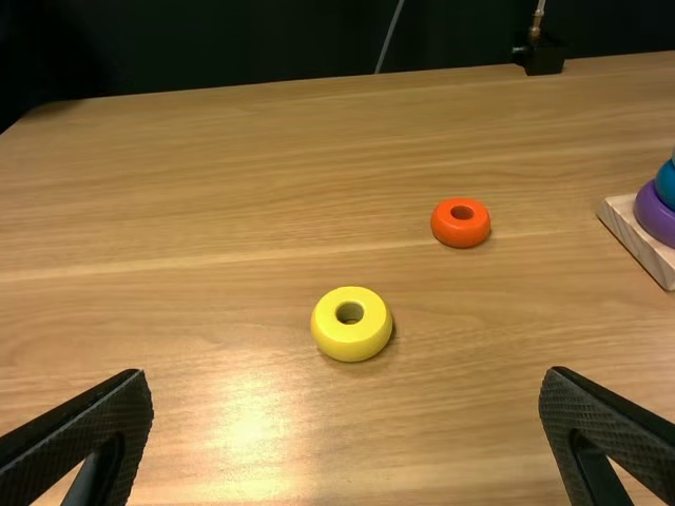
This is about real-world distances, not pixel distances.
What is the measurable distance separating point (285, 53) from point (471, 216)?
409mm

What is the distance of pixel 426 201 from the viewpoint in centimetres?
34.8

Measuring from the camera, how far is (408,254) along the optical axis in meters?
0.303

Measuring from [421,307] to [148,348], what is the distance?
17.4 cm

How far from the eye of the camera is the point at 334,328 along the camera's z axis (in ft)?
0.766

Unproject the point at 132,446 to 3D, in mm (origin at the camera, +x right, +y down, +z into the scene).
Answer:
(-38, 35, 74)

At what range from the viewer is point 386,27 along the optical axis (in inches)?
22.52

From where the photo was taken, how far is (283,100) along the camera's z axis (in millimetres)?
522

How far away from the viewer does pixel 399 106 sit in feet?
1.600

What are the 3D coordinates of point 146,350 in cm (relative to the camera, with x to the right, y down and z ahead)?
(-12.1, 6.2, 25.4)

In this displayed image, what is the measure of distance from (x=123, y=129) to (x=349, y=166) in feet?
0.964

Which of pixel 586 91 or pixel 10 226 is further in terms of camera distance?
pixel 586 91

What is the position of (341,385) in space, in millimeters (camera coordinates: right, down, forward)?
(0, 75, 229)

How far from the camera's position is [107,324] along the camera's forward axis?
0.890 ft

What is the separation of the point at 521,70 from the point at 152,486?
0.602 metres

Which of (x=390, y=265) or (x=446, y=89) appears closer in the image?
(x=390, y=265)

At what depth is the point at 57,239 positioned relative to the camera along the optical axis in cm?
34.2

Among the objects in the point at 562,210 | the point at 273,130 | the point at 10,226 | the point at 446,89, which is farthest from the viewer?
the point at 446,89

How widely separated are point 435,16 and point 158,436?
23.57 inches

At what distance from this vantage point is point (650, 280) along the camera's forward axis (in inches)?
10.63

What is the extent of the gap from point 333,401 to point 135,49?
561mm

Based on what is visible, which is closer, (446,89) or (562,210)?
(562,210)

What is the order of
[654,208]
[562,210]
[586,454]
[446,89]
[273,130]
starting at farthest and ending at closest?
[446,89] > [273,130] > [562,210] > [654,208] > [586,454]
